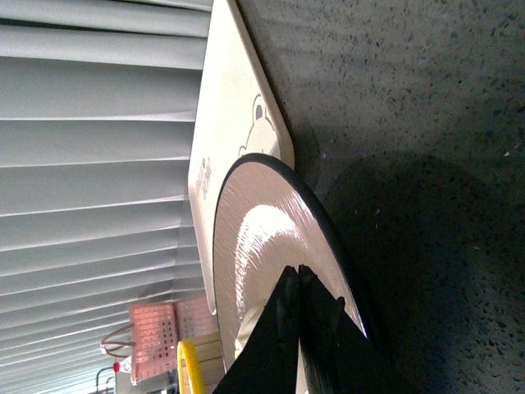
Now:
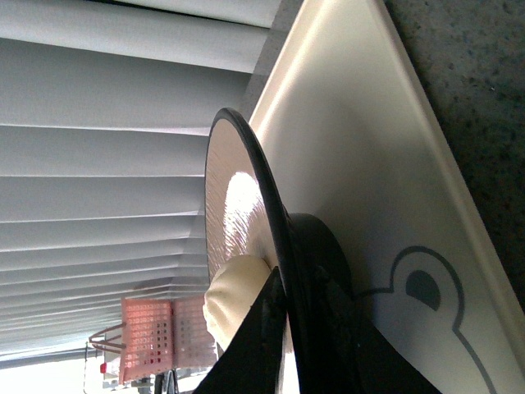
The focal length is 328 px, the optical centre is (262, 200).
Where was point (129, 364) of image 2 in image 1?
[139, 360]
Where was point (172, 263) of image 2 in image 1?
[170, 261]
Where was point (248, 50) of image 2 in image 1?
[197, 48]
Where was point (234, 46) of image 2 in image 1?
[187, 46]
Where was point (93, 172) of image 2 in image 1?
[100, 158]
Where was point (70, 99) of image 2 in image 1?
[85, 96]
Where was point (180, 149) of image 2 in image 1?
[163, 135]
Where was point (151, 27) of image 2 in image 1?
[135, 39]
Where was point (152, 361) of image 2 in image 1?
[160, 356]
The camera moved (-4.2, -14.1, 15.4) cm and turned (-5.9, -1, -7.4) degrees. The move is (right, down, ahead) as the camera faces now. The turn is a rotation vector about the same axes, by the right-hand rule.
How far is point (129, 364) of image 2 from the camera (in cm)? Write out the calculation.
In image 1: (139, 360)
Lens distortion: small
Without the rotation = (139, 360) rotated by (5.9, 1, 7.4) degrees = (134, 304)
Parallax in y = 304 - 364 = -60 px
Pixels from centre = 304 - 200 = 104 px
Depth = (focal length * move down - pixels from centre * move ahead) / parallax = (328 * (-14.1) - 104 * 15.4) / (-60) = (-4624.8 - 1601.6) / (-60) = -6226.4 / (-60) = 103.8 cm
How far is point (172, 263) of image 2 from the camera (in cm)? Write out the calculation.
In image 1: (170, 261)
Lens distortion: small
Without the rotation = (170, 261) rotated by (5.9, 1, 7.4) degrees = (172, 215)
Parallax in y = 215 - 263 = -48 px
Pixels from centre = 215 - 200 = 15 px
Depth = (focal length * move down - pixels from centre * move ahead) / parallax = (328 * (-14.1) - 15 * 15.4) / (-48) = (-4624.8 - 231) / (-48) = -4855.8 / (-48) = 101.2 cm
